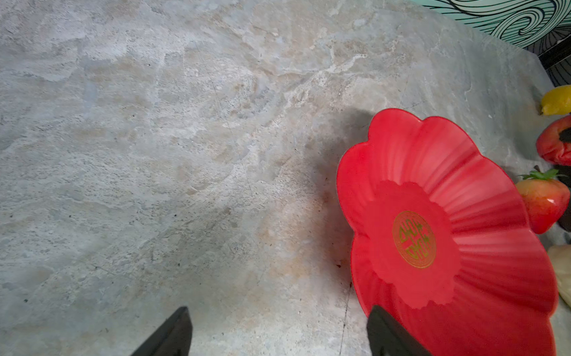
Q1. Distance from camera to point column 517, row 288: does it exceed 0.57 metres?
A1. no

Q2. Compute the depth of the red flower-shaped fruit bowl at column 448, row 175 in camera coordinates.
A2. 0.282 metres

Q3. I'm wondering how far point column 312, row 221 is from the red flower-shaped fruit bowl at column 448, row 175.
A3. 0.191 metres

